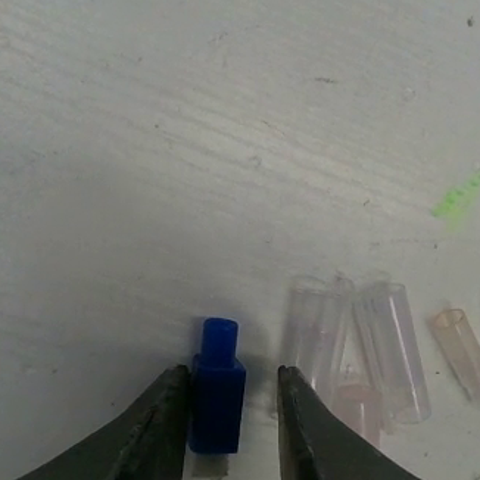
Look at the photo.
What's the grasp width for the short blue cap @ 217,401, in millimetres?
13 millimetres.

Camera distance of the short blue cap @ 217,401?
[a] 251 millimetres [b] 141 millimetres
[b]

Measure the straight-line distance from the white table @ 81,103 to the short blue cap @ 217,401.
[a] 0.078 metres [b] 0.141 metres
[a]

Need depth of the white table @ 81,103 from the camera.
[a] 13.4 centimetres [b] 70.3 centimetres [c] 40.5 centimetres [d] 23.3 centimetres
[a]

